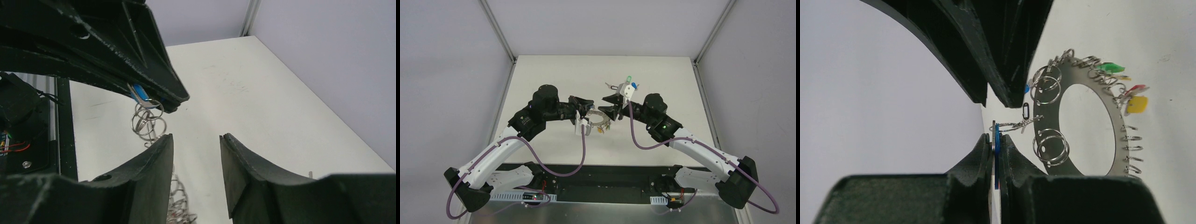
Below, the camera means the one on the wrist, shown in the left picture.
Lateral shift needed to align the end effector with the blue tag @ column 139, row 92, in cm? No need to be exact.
left 4

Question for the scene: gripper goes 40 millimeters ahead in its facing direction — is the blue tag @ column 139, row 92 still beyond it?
nope

